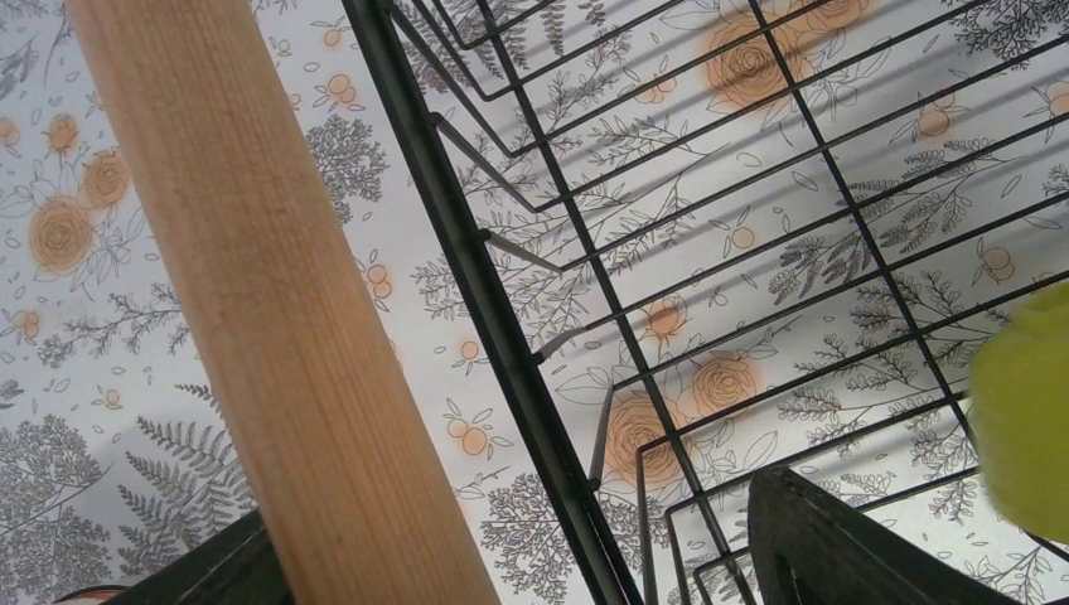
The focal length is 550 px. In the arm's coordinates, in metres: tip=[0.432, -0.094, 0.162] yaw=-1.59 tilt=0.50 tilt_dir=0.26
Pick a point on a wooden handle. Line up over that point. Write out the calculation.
Wooden handle: at (332, 441)
Where the gripper would land: (547, 498)
Gap right in the picture ≈ -0.018 m
Gap up in the picture ≈ 0.017 m
Picture right, in the arm's axes = (cos(yaw), sin(yaw)) = (cos(-1.59), sin(-1.59)) = (-0.019, -1.000)
Picture up, in the arm's axes = (-sin(yaw), cos(yaw)) = (1.000, -0.019)
Move = gap right × picture right + gap up × picture up = -0.018 × (-0.019, -1.000) + 0.017 × (1.000, -0.019) = (0.017, 0.018) m
Target = tip + move = (0.432, -0.094) + (0.017, 0.018) = (0.449, -0.076) m
Distance to move = √(0.017² + 0.018²) = 0.025 m
Already lined up (within 0.02 m)? 0.025 ≥ 0.02, so no
